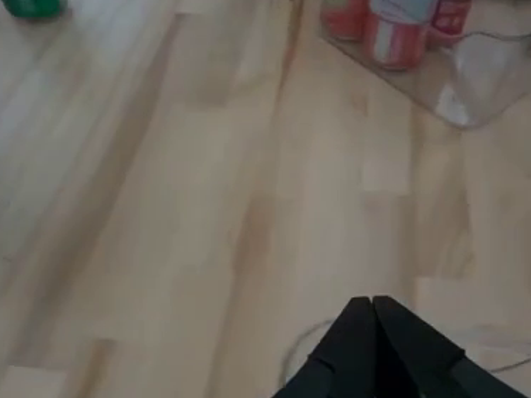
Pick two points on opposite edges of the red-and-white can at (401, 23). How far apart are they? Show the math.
Real span ≈ 5.8 cm
Edge pixels: (368, 18), (427, 27)
Span in the image = √((427 − 368)² + (27 − 18)²) = 60 px
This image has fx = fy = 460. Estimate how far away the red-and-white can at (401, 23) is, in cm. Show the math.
Distance from the camera = focal length × real span / span in the image = 460 × 5.8 / 60 = 44.5 cm
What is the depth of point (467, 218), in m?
0.39
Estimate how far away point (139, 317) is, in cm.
32.5
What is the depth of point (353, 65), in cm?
49.2
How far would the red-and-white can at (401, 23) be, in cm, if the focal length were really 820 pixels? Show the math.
Distance from the camera = focal length × real span / span in the image = 820 × 5.8 / 60 = 79.3 cm
